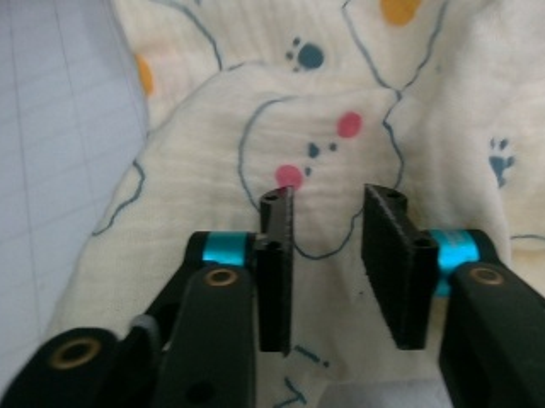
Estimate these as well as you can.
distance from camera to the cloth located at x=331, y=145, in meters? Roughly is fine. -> 0.11 m
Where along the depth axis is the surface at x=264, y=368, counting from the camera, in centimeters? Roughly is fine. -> 9 cm
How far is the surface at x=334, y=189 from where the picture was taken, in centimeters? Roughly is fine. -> 10 cm
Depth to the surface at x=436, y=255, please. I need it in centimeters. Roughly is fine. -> 7 cm
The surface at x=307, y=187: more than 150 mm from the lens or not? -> no
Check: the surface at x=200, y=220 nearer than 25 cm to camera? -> yes
